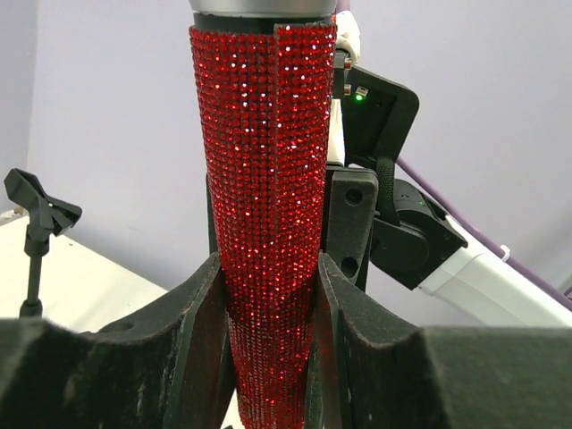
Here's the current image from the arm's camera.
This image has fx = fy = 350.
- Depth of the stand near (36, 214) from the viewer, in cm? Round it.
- Roughly 36 centimeters.
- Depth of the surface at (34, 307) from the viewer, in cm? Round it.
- Roughly 44 centimeters.
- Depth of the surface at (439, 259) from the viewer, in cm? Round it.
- Roughly 26 centimeters.
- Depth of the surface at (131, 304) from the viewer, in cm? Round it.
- Roughly 68 centimeters.
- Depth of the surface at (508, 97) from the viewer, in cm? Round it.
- Roughly 51 centimeters.
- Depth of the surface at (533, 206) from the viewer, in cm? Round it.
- Roughly 57 centimeters.
